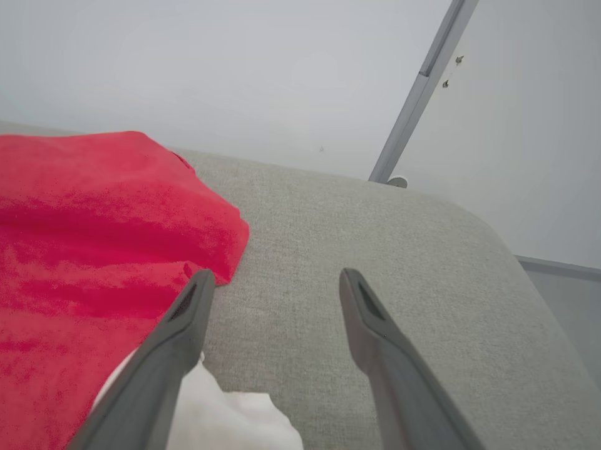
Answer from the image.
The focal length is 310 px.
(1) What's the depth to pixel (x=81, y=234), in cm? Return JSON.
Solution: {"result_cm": 17.5}
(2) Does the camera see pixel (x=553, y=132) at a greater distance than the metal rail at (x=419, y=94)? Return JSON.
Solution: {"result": true}
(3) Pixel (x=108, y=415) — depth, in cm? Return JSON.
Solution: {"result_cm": 5.4}
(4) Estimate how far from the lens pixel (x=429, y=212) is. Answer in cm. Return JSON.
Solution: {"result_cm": 36.8}
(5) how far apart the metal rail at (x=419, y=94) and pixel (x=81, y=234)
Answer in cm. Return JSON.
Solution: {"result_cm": 50.4}
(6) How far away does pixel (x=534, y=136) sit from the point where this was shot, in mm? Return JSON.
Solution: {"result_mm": 593}
